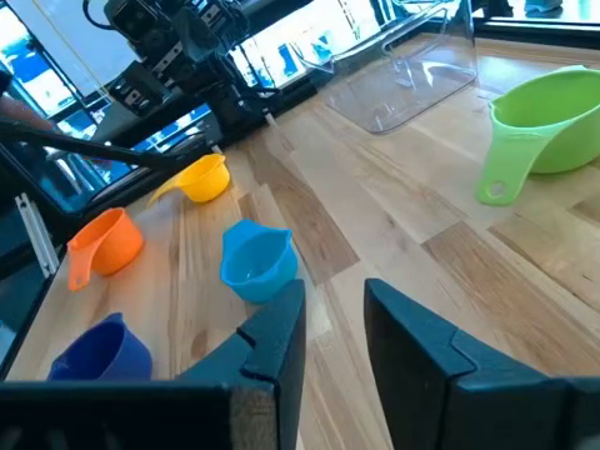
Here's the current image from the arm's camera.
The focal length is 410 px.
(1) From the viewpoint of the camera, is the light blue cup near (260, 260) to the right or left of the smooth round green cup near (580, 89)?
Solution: left
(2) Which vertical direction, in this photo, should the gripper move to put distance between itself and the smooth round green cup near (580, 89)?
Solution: down
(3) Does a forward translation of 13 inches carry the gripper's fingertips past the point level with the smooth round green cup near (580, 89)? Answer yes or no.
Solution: yes
